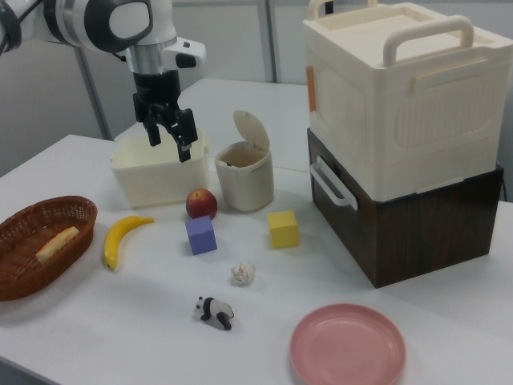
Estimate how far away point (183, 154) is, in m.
0.870
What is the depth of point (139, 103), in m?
0.893
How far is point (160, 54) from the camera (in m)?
0.769
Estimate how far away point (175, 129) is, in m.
0.851
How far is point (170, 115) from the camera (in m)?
0.836
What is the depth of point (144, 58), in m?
0.769
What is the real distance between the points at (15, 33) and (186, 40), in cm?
25.8
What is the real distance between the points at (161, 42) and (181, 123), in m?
0.134
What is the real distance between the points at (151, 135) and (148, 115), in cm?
5.7
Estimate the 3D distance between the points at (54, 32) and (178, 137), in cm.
25.3
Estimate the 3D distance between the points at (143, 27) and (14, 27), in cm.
17.6
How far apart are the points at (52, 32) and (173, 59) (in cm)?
18.0
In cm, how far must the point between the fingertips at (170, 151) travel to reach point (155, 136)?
4.7
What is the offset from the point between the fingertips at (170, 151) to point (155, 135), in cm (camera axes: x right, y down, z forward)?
-3.1, -3.2, 1.6
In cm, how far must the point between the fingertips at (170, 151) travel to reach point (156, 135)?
4.8
